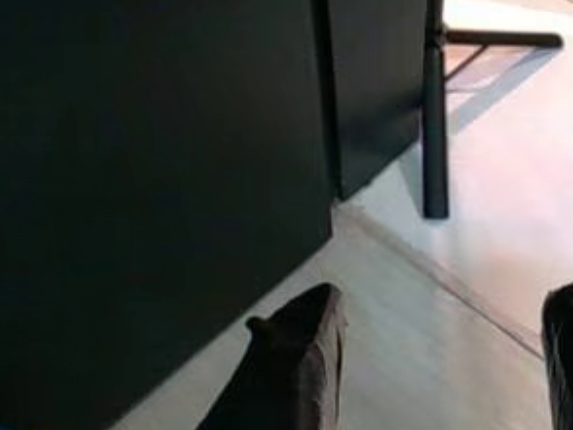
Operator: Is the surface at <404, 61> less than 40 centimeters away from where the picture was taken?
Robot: No.
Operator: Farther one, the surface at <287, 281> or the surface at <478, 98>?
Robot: surface at <478, 98>
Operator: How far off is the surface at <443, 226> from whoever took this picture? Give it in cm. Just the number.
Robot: 89.9
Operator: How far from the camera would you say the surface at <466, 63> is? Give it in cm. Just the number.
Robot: 104.1
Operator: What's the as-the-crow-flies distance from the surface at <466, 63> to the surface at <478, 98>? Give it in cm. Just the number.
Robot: 6.4
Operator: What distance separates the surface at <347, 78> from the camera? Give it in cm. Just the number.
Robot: 77.8
